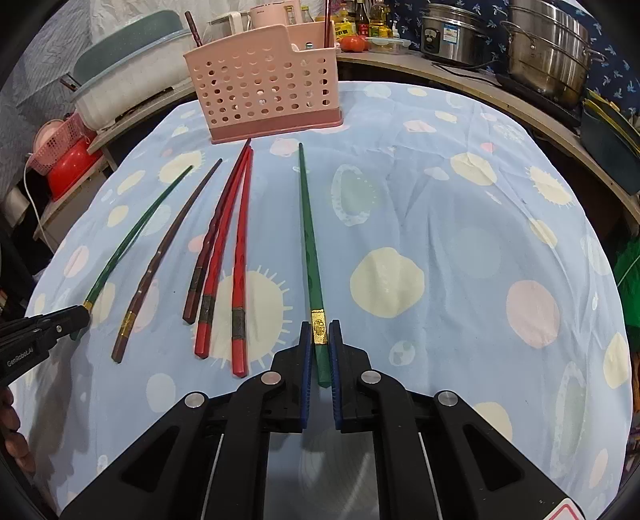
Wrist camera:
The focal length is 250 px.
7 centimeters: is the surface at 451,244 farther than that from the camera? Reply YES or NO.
YES

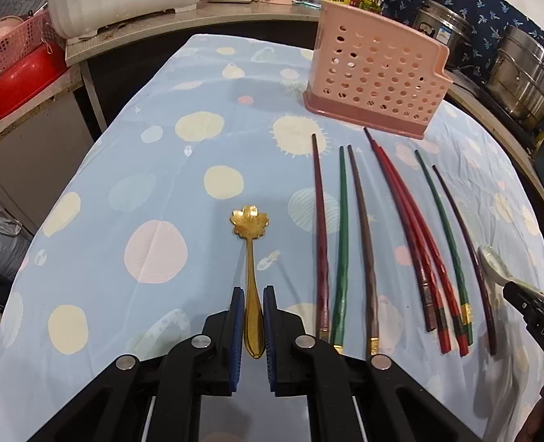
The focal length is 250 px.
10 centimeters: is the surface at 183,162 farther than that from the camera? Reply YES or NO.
YES

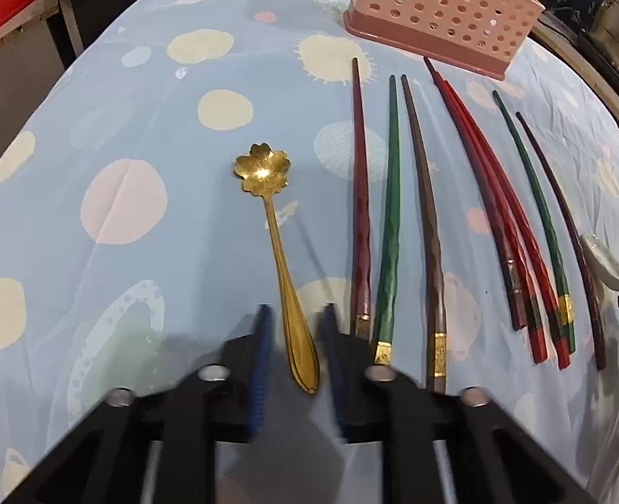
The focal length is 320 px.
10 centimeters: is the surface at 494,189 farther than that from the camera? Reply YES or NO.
YES

